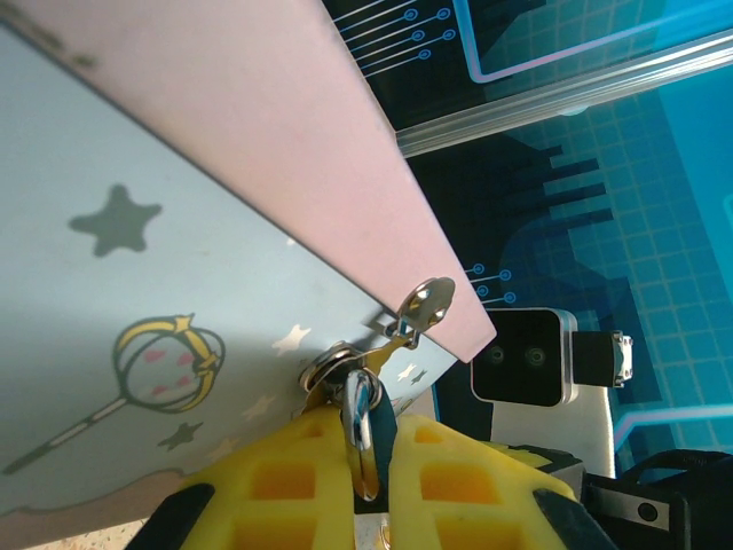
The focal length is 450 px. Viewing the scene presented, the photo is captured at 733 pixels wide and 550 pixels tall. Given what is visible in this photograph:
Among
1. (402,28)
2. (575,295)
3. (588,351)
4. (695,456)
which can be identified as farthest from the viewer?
(575,295)

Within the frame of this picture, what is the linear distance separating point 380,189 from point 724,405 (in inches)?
27.19

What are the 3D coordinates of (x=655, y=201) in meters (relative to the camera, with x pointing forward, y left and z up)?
(0.649, -0.425, 0.108)

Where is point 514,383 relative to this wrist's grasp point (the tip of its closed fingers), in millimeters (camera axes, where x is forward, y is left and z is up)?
(101, -63, -13)

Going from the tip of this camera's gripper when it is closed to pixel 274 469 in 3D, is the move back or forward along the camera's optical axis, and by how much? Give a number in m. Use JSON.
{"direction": "back", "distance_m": 0.024}

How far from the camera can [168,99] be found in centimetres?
4.9

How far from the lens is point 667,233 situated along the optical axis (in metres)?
0.634

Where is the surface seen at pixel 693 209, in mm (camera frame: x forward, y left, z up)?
(629, -466, 93)

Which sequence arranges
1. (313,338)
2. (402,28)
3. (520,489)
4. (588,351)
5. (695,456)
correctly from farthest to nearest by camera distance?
(402,28) → (695,456) → (588,351) → (313,338) → (520,489)

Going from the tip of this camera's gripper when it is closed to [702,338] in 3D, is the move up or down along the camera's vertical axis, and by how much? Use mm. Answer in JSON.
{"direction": "down", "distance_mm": 51}

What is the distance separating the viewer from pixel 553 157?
2.355 ft

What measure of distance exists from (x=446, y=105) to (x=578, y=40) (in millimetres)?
211

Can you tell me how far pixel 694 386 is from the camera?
57.9 centimetres

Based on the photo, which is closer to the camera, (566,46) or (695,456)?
(695,456)

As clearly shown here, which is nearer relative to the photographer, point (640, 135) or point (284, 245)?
point (284, 245)

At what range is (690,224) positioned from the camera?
62.6cm

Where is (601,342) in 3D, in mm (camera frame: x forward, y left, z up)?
(185, -98, -28)

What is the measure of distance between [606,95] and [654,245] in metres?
0.252

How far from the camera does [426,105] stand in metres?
0.737

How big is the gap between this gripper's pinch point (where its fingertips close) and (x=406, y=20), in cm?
60.4

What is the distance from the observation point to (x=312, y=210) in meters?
0.071

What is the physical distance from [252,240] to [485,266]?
2.241 ft

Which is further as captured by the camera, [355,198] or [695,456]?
[695,456]

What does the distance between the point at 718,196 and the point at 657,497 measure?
0.638 m

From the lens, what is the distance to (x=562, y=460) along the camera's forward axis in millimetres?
150

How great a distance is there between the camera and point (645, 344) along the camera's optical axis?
61.2 cm

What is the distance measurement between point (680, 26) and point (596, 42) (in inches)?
4.51
